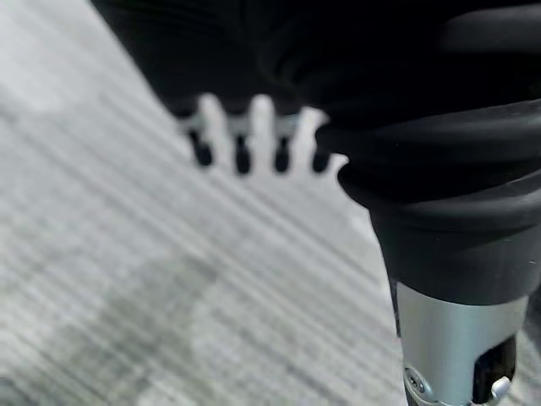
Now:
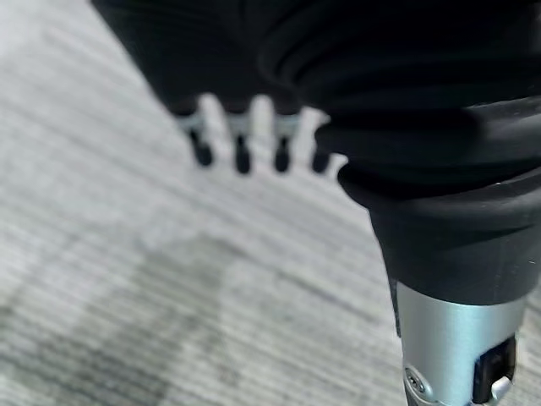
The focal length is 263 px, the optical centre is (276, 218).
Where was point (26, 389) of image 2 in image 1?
out of view
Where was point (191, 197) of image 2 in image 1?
[211, 270]
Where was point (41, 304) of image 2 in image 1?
[42, 378]
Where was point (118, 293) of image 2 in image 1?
[121, 374]
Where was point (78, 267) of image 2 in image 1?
[86, 340]
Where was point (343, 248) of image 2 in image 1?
[357, 343]
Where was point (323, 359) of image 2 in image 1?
out of view
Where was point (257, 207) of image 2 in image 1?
[274, 287]
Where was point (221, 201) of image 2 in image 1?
[239, 278]
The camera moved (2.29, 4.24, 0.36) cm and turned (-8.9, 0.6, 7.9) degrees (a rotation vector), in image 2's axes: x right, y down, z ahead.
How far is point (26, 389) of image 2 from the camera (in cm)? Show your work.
Same point in image 1: out of view, so can't triangulate
Depth: about 17.7 cm
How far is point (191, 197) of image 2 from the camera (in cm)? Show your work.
Same point in image 1: (211, 270)
Lens distortion: small
Corrected for the turn = (211, 270) rotated by (8.9, -0.6, -7.9) degrees = (214, 237)
Shift in y = 237 - 197 = 40 px
Pixels from centre = 237 - 218 = 19 px
Depth = (focal length * move down - pixels from centre * move ahead) / shift = (263 * 4.24 - 19 * 0.36) / 40 = (1115.12 - 6.84) / 40 = 1108.28 / 40 = 27.7 cm
